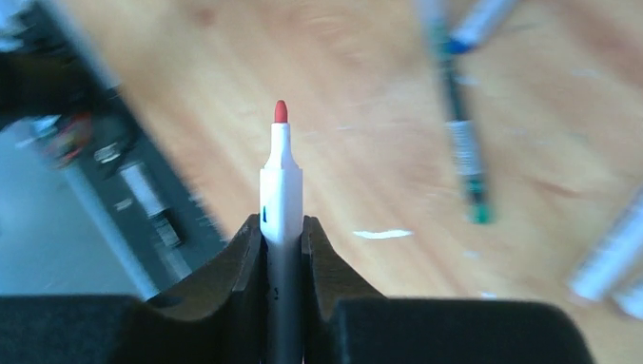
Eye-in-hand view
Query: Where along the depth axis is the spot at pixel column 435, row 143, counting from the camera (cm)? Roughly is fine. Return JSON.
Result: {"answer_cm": 24}
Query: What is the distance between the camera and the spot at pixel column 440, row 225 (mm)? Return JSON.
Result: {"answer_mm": 249}
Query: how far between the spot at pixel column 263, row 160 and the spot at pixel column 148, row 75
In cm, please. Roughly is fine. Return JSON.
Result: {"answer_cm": 14}
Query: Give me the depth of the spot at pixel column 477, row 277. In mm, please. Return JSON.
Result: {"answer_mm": 244}
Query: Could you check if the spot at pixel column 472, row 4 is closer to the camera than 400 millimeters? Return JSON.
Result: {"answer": true}
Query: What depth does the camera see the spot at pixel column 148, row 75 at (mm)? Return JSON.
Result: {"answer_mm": 346}
